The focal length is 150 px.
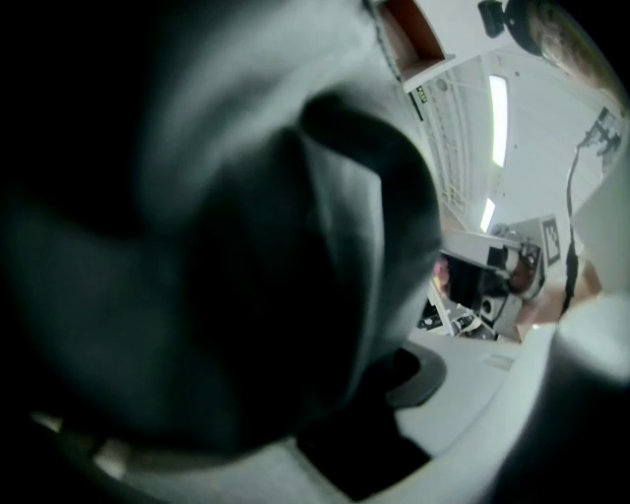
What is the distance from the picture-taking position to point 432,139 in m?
2.394

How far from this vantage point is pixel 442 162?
9.147 feet
